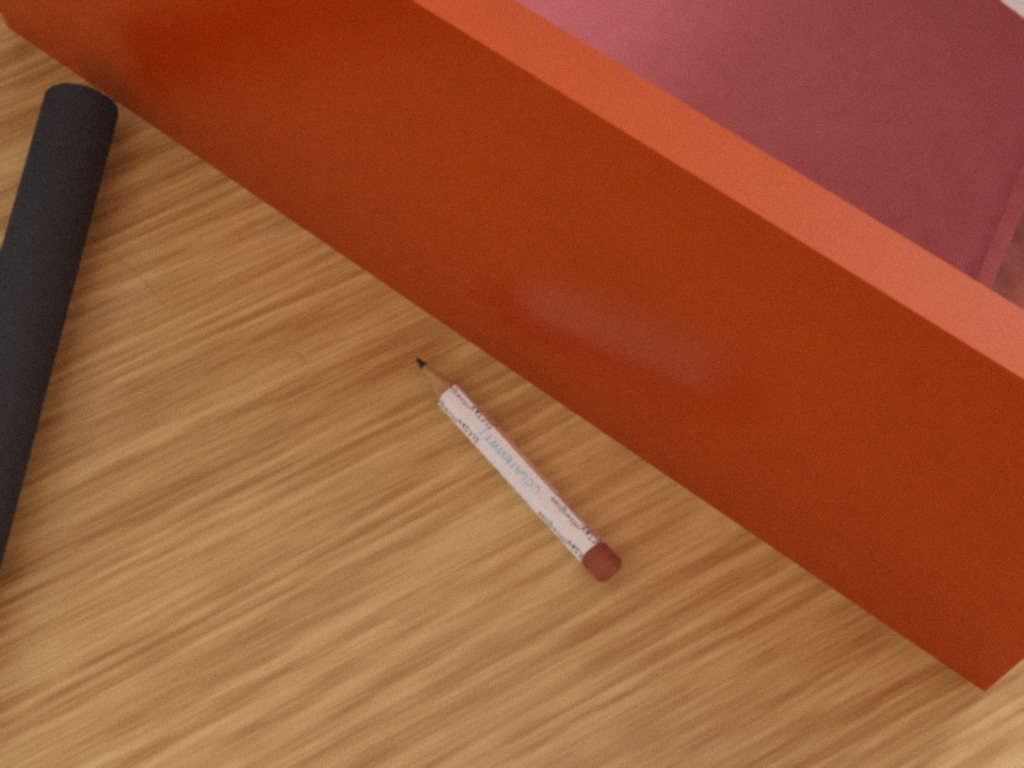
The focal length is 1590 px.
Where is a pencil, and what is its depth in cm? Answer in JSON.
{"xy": [523, 476], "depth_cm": 48.8}
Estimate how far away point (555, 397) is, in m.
0.51
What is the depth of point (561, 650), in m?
0.47
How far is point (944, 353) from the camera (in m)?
0.34
